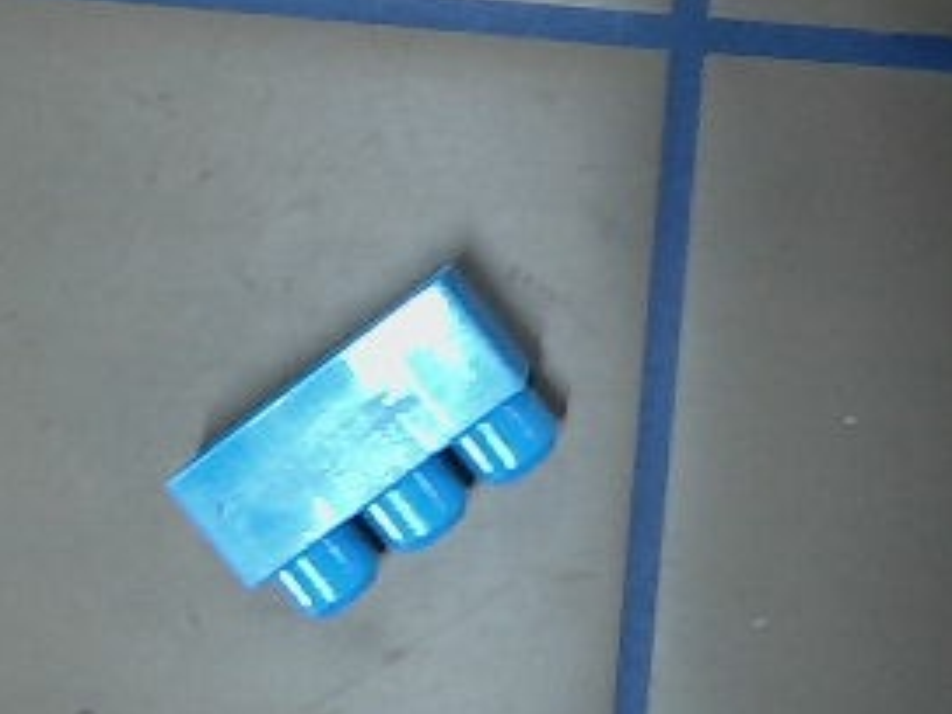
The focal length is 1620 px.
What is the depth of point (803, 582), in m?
0.467
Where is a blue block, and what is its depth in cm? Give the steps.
Position in the image: (362, 456)
Endpoints: (232, 563), (516, 346)
Size in the image = sqrt((516 - 232)^2 + (563 - 346)^2) = 357 px
Physical size ≈ 9.7 cm
Depth = focal length * physical size / size in the image = 1620 * 9.7 / 357 = 44.0 cm
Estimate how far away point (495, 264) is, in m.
0.457
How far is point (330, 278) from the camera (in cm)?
45.9
